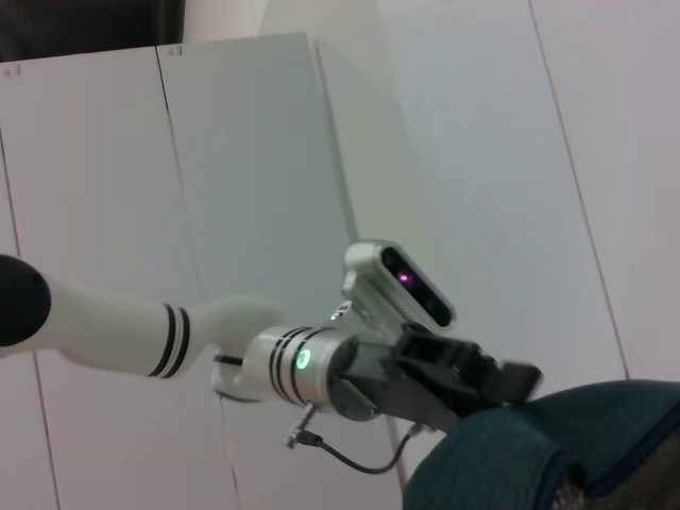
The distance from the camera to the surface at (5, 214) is 57 inches.
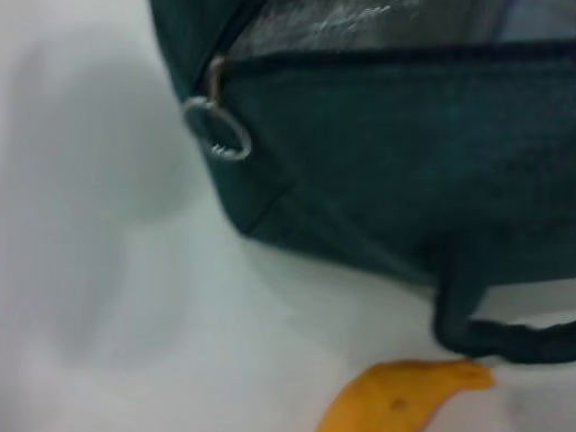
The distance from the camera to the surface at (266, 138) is 10 inches.
